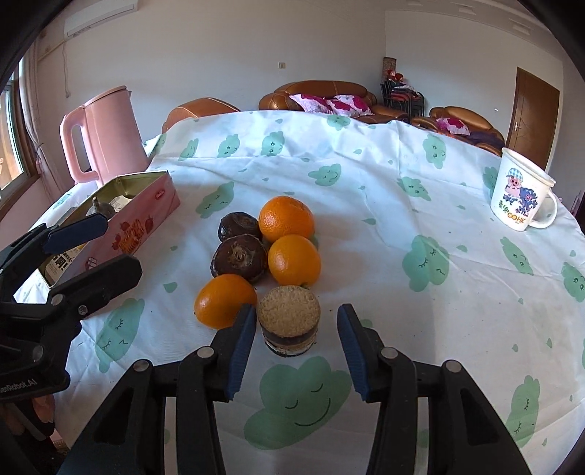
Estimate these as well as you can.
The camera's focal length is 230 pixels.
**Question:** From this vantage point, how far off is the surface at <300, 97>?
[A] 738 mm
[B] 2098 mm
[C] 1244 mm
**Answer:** B

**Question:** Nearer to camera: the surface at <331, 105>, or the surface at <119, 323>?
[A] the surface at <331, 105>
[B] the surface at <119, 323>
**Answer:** B

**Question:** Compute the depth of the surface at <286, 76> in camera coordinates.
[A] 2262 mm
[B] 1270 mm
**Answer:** A

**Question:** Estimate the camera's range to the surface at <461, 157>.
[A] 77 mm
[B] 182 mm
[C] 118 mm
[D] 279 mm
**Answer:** D

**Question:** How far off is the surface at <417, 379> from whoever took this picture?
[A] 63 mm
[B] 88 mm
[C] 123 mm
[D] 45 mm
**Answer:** A

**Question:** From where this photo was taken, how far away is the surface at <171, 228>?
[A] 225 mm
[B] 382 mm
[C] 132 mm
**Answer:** A

